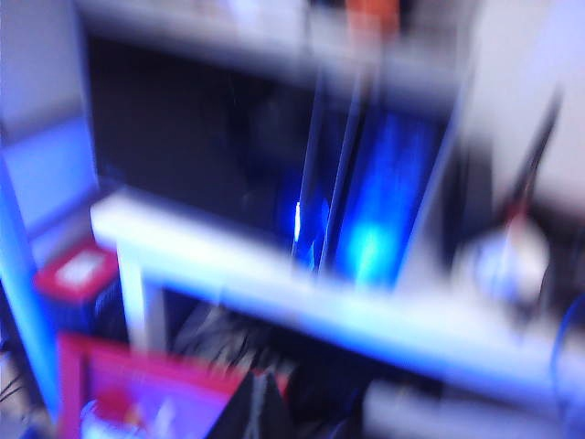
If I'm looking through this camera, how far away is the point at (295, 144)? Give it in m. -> Depth: 0.445 meters.
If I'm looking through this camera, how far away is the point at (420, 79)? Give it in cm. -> Around 37.3 centimeters.
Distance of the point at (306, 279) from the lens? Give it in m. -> It's about 0.536 meters away.
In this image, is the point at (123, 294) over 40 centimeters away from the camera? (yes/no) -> Yes.
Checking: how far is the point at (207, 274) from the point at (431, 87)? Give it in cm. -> Estimated: 38.3 centimeters.
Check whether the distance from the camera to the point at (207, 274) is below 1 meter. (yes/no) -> Yes.
